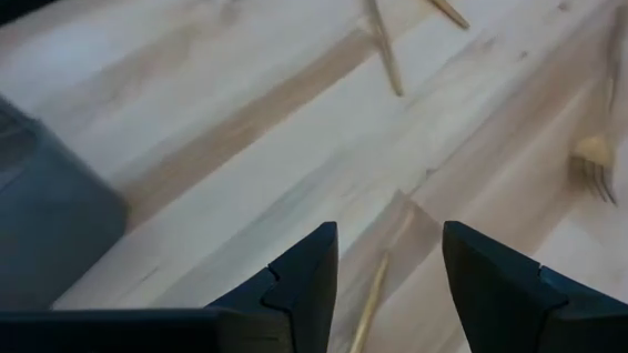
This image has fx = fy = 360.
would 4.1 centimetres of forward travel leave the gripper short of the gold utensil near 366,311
yes
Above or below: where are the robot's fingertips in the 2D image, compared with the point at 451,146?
below
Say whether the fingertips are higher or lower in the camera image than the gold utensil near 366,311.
higher
